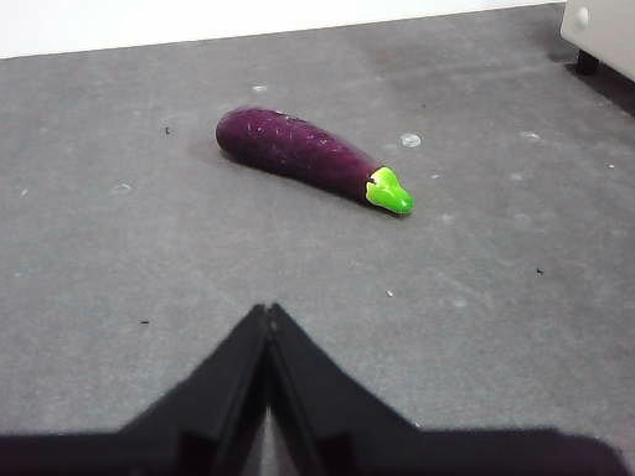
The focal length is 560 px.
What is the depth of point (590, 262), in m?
0.315
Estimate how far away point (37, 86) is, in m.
0.618
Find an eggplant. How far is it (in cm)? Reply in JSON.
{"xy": [309, 154], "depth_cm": 38.8}
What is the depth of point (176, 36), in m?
0.717
